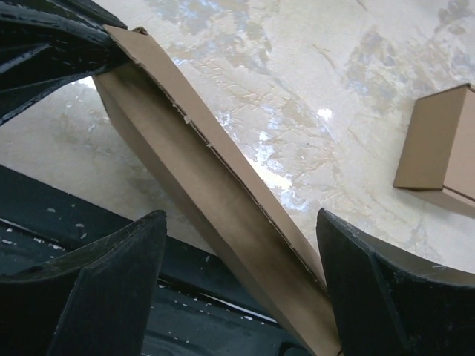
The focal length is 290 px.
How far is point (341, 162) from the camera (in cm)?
31.4
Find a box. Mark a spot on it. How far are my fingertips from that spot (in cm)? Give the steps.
Where the fingertips would meet: at (240, 217), depth ≈ 14.9 cm
Box: at (436, 170), depth ≈ 28.9 cm
Forward = object depth − fingertip depth = 28.9 − 14.9 = 14.0 cm
Right of the fingertips ≈ 19.4 cm
Down from the fingertips ≈ -2.9 cm
Straight-line distance = √(forward² + right² + down²) = √(14.0² + 19.4² + (-2.9)²) = 24.1 cm
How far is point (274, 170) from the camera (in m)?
0.291
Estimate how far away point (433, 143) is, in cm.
30.1
